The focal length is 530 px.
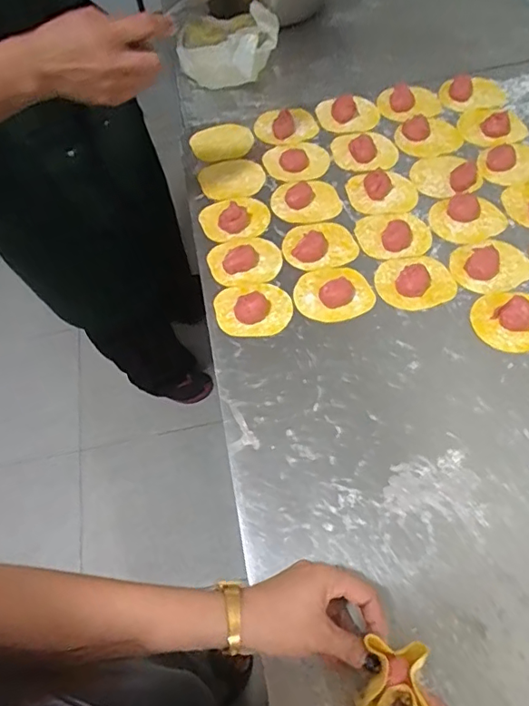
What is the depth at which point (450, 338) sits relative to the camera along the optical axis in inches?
22.35

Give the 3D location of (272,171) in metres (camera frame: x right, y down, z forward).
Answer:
(0.011, -0.243, 0.704)

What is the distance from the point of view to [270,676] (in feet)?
1.383

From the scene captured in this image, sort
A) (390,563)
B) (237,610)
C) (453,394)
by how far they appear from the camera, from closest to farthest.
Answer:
1. (237,610)
2. (390,563)
3. (453,394)

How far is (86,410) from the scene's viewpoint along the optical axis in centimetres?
137.4

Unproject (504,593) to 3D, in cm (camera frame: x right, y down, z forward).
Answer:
(19.9, 20.0, 44.2)

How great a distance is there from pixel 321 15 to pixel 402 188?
412 mm

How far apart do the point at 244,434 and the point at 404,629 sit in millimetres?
219

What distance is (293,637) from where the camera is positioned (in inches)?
14.72

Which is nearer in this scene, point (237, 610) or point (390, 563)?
point (237, 610)

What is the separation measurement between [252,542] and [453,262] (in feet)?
1.260

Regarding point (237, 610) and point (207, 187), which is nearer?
point (237, 610)

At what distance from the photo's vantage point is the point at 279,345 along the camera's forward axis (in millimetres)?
578

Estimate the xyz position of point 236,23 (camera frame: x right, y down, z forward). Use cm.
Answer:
(-4.2, -49.5, 79.0)

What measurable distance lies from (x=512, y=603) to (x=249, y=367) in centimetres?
32.0

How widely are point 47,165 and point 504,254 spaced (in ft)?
2.094

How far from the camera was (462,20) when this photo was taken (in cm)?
92.7

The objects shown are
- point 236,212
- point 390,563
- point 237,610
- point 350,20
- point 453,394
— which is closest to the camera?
point 237,610

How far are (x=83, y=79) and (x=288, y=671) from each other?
0.553 m

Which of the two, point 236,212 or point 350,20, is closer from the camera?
point 236,212

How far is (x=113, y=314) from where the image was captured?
1250mm

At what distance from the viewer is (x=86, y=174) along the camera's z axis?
83.3 cm

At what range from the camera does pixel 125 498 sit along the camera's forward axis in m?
1.330
